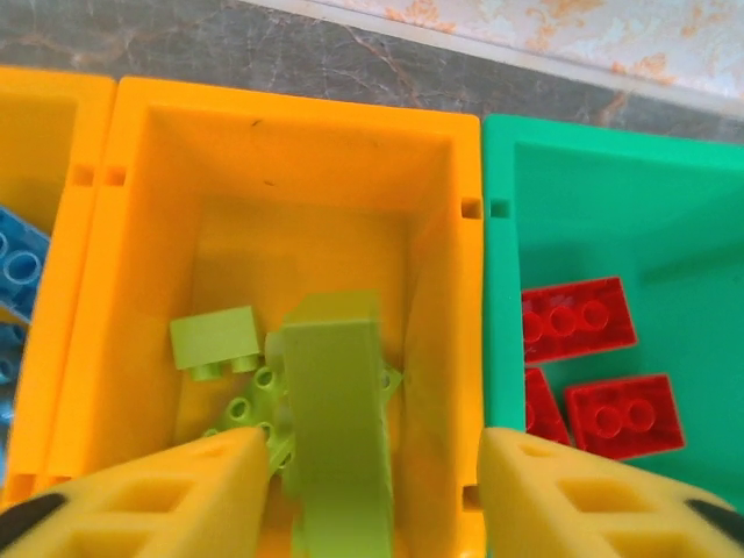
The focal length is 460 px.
**Question:** If the lime green lego at (221, 337) and the blue lego at (24, 244) got mixed up and traded places, where would the lime green lego at (221, 337) sit relative to the blue lego at (24, 244) afterward, left or right?
**Answer:** Left.

**Question:** Horizontally speaking, is the blue lego at (24, 244) between the lime green lego at (221, 337) and the right edge of the image?
**Answer:** No.

